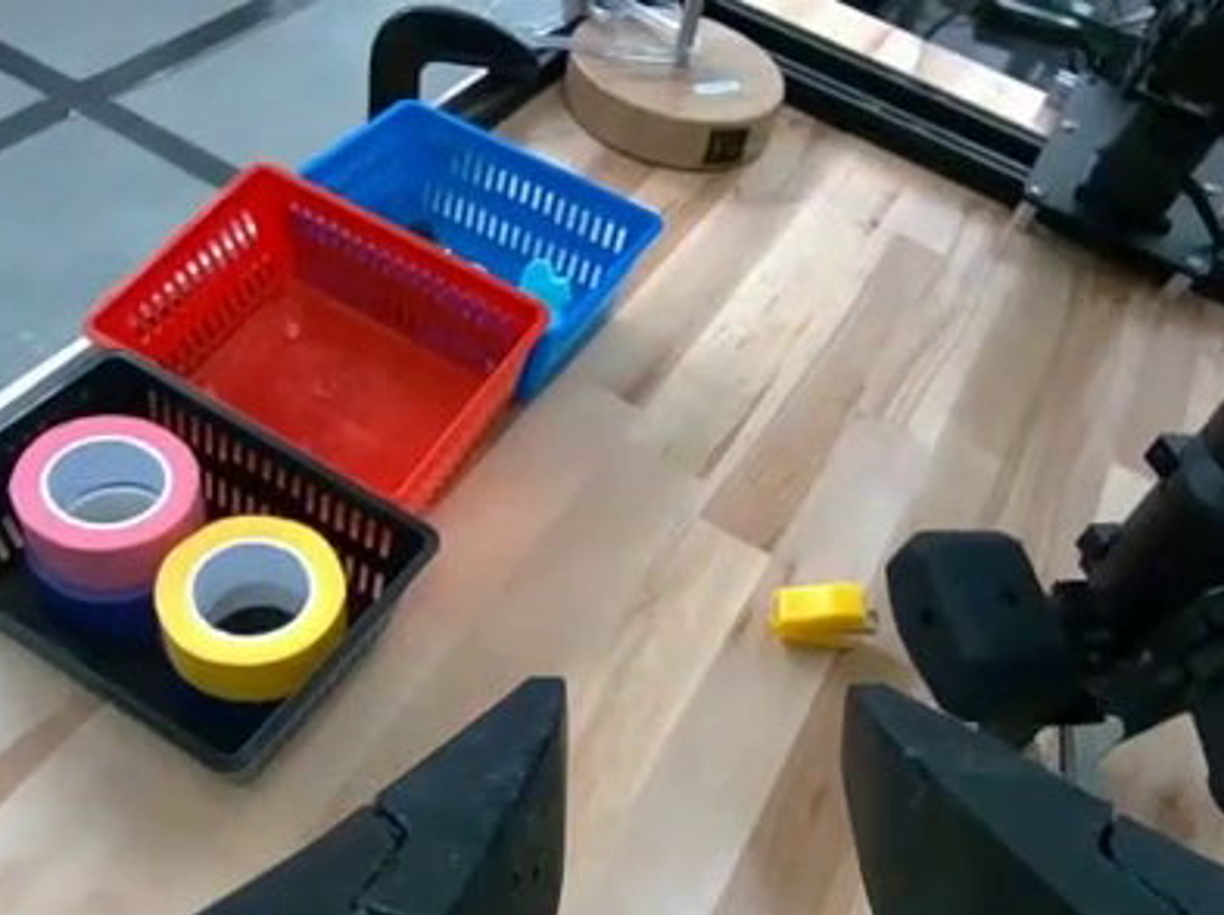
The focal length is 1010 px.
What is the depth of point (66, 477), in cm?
35.6
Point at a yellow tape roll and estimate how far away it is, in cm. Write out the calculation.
Position in the image: (253, 574)
Edges: (157, 610), (344, 610)
Size in pixels = 344 - 157 = 187 px
Real size ~ 5.9 cm
Depth = focal length * real size / size in pixels = 1010 * 5.9 / 187 = 31.9 cm
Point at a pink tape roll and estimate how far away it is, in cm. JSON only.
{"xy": [107, 477], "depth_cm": 36.6}
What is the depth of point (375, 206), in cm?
51.7
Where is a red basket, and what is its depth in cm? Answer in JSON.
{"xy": [316, 315], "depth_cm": 47.4}
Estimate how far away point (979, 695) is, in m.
0.310
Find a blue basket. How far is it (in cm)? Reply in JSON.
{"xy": [434, 172], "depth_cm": 53.1}
